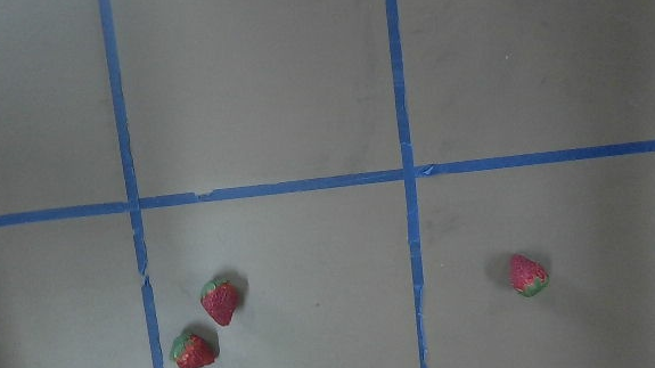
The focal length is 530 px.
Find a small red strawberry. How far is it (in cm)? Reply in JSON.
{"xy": [530, 277], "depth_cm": 44.6}
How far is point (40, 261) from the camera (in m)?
0.469
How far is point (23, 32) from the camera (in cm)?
44.5
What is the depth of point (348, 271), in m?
0.474
